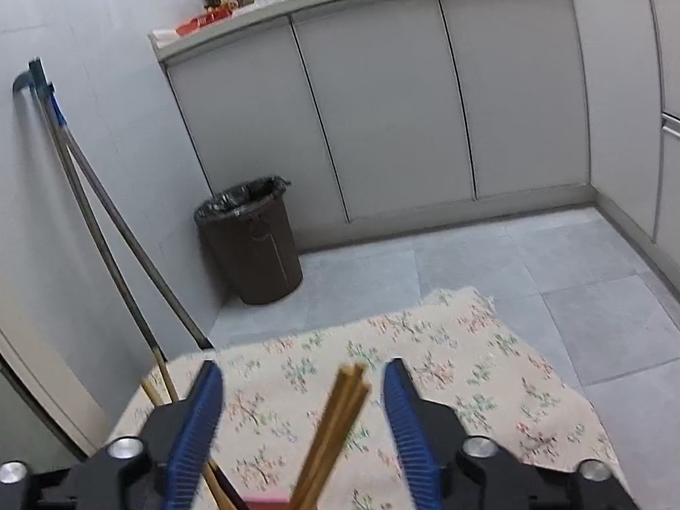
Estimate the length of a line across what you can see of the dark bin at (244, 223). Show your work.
Physical size ≈ 36.4 cm
Edge pixels: (236, 185), (275, 300)
Size in pixels = √((275 − 236)² + (300 − 185)²) = 121 px
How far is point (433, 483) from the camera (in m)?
0.071
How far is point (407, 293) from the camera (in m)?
1.024
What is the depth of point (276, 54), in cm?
100.1
